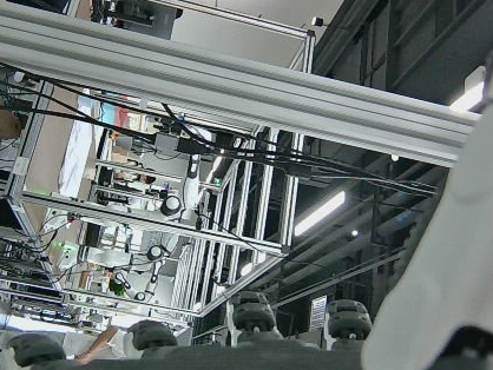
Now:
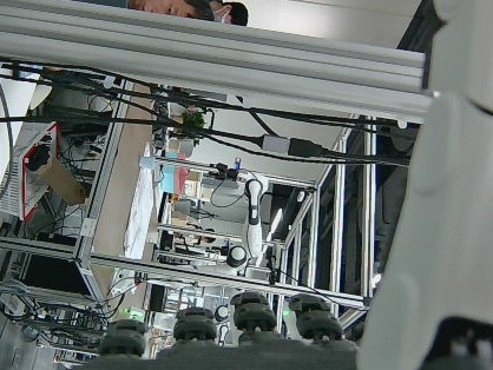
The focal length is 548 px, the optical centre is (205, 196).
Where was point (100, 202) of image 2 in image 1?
[34, 140]
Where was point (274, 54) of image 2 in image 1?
[168, 63]
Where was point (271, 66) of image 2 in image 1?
[166, 74]
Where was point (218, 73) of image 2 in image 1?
[118, 77]
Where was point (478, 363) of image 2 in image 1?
on the gripper
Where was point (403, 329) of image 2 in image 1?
on the gripper
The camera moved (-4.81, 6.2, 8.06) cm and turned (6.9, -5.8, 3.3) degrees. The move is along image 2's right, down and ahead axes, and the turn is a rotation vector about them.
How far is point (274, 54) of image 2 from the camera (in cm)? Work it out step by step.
In image 1: (168, 63)
Lens distortion: small
Without the rotation = (168, 63) rotated by (-6.9, 5.8, -3.3) degrees = (218, 132)
Disparity in y = 132 − 54 = 78 px
Pixels from centre = 132 − 196 = -64 px
Depth = (focal length × move down − pixels from centre × move ahead) ÷ disparity = (548 × 6.2 − (-64) × 8.06) ÷ 78 = (3397.6 − (-515.84)) ÷ 78 = 3913.44 ÷ 78 = 50.2 cm
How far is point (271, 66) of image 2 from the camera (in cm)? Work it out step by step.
In image 1: (166, 74)
Lens distortion: small
Without the rotation = (166, 74) rotated by (-6.9, 5.8, -3.3) degrees = (217, 143)
Disparity in y = 143 − 66 = 77 px
Pixels from centre = 143 − 196 = -53 px
Depth = (focal length × move down − pixels from centre × move ahead) ÷ disparity = (548 × 6.2 − (-53) × 8.06) ÷ 77 = (3397.6 − (-427.18)) ÷ 77 = 3824.78 ÷ 77 = 49.7 cm
